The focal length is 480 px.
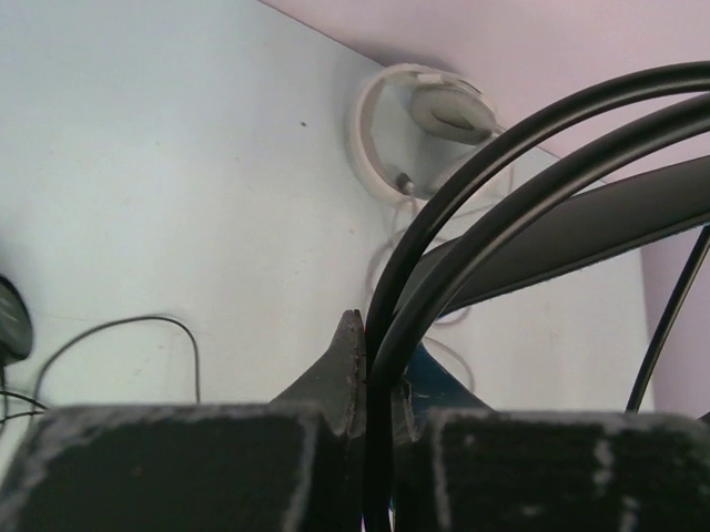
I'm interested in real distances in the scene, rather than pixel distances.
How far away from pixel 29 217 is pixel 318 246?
257mm

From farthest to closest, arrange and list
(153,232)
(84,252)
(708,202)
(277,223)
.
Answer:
(277,223) > (153,232) > (84,252) > (708,202)

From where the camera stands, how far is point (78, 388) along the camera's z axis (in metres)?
0.393

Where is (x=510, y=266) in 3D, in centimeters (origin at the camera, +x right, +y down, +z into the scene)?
(3.4, 0.0, 10.2)

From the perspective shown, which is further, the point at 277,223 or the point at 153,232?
the point at 277,223

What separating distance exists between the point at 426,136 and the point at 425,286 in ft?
1.934

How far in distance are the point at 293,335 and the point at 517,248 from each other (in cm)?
40.3

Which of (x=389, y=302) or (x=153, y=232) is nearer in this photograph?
(x=389, y=302)

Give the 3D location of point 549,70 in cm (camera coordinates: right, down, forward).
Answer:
(25.7, -25.9, 61.0)

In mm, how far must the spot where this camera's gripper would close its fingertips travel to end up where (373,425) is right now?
59

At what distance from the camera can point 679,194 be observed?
92 mm

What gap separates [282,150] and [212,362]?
0.239 metres

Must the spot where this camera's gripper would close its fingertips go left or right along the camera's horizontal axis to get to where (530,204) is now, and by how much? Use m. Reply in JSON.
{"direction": "right", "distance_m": 0.023}

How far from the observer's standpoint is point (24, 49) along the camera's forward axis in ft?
1.432

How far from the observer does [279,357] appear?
1.558 ft

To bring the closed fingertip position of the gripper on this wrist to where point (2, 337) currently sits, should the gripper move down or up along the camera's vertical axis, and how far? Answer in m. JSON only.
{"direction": "down", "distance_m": 0.030}

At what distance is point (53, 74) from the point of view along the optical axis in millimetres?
442

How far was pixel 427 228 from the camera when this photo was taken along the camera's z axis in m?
0.107

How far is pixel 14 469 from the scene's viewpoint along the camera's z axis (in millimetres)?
34

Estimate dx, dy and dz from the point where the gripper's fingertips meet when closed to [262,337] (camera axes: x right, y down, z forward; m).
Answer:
(-0.097, 0.052, 0.323)

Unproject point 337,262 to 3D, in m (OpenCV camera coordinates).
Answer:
(-0.018, -0.004, 0.532)

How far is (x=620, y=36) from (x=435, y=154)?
10.29 inches

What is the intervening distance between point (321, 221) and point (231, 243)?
0.104 metres

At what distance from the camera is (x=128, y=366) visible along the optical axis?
16.27 inches

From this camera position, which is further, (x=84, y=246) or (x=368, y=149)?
(x=368, y=149)

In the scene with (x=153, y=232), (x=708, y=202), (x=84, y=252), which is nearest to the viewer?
(x=708, y=202)

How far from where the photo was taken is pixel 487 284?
10.3 cm
